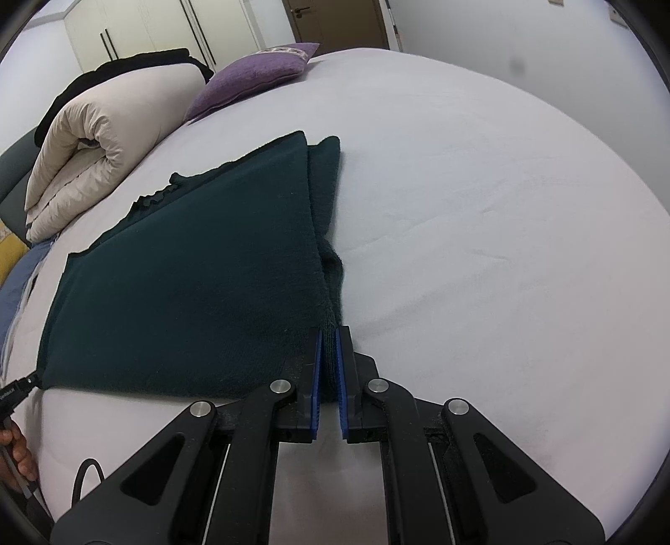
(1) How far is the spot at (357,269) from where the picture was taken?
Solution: About 0.18 m.
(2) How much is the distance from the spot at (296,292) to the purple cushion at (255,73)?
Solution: That's roughly 0.80 m.
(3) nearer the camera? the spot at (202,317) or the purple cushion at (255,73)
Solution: The spot at (202,317) is nearer.
